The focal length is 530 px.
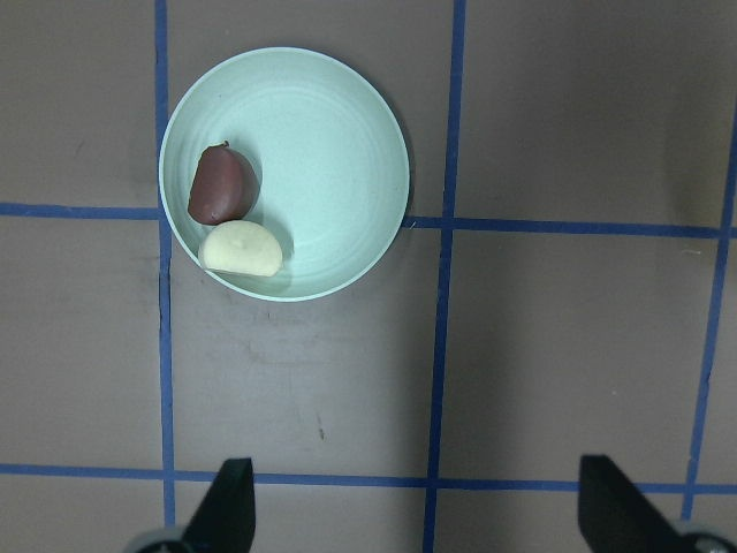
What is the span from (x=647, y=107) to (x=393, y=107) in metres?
0.214

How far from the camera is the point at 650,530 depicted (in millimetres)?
111

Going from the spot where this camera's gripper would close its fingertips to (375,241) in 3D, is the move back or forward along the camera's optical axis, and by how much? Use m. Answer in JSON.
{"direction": "forward", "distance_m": 0.284}

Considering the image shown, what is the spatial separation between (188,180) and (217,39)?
0.384 ft

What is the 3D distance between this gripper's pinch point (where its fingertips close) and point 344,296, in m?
0.312

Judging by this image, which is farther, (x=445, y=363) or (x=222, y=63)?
(x=445, y=363)

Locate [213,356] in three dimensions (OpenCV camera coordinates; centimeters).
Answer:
(-14.3, 7.2, 47.5)

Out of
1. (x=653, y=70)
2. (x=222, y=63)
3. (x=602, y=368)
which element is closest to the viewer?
(x=222, y=63)

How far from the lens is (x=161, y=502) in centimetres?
49.5

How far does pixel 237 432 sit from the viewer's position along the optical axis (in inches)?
19.13

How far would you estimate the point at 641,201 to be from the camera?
18.05 inches

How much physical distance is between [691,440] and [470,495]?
211mm

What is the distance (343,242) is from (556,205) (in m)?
0.186

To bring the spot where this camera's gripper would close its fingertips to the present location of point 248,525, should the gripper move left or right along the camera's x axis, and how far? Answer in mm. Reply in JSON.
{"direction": "left", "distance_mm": 45}

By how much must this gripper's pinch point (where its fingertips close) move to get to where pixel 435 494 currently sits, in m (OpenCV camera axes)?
(0.046, 0.146, 0.336)

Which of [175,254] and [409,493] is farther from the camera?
[409,493]

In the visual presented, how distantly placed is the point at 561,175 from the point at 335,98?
0.660ft

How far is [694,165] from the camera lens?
17.89 inches

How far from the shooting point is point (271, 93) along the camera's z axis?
0.438 metres

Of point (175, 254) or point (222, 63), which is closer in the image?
point (222, 63)

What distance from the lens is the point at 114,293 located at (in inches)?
18.32

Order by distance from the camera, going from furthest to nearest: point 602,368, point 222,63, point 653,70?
point 602,368 → point 653,70 → point 222,63

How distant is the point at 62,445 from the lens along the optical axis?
486 mm

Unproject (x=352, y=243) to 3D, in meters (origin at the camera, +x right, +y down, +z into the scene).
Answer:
(-0.018, -0.027, 0.455)

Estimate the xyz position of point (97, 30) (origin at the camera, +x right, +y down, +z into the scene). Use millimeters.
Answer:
(-226, -200, 434)

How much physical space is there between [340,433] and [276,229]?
0.194 m

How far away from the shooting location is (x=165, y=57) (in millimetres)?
437
